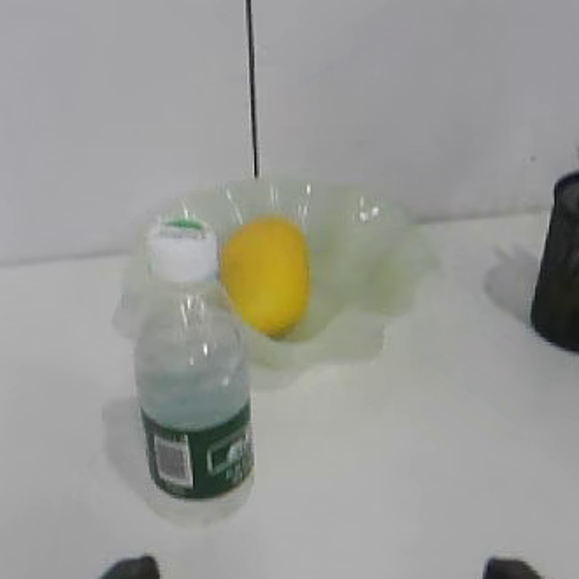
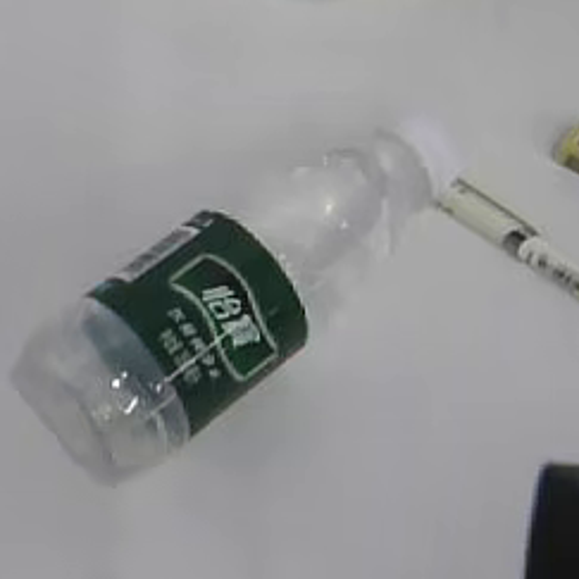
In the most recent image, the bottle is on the left.
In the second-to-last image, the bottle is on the left.
